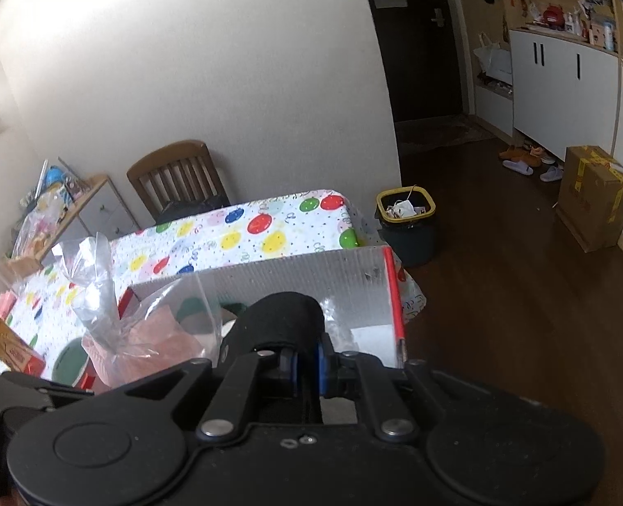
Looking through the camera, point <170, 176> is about 119.9cm away.
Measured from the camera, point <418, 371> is 8.3cm away.
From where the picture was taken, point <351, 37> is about 89.3cm away.
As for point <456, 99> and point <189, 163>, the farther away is point <456, 99>.
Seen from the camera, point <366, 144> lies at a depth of 118.0cm.
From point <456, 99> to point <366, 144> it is 193.5cm.
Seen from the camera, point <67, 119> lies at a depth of 94.5cm.
